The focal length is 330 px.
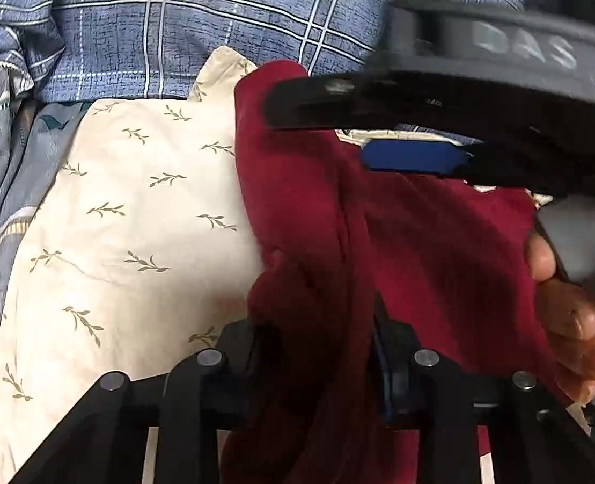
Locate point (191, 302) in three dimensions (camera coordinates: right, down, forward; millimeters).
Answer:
(-53, 31, 158)

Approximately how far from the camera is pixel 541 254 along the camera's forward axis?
90mm

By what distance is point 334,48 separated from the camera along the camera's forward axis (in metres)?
0.260

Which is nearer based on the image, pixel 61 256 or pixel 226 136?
pixel 61 256

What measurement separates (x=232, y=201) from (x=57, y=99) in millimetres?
218

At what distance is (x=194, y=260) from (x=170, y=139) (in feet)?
0.367

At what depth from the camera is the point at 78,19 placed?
0.199 meters

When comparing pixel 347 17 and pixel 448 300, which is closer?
pixel 448 300

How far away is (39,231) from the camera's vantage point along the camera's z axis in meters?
0.156

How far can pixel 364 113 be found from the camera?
0.085 metres

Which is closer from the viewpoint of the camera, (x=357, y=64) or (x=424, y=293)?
(x=424, y=293)

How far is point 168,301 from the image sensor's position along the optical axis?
15.4 cm

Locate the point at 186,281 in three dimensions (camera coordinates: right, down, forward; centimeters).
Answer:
(-5.7, 2.1, 16.3)

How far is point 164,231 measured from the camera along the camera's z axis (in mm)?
179

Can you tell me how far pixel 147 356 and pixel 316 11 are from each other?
0.947 ft

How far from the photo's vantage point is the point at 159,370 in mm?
136

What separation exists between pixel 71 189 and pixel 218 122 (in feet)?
0.424

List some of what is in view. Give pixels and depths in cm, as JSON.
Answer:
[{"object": "cream cloth", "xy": [130, 234], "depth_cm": 17.0}]
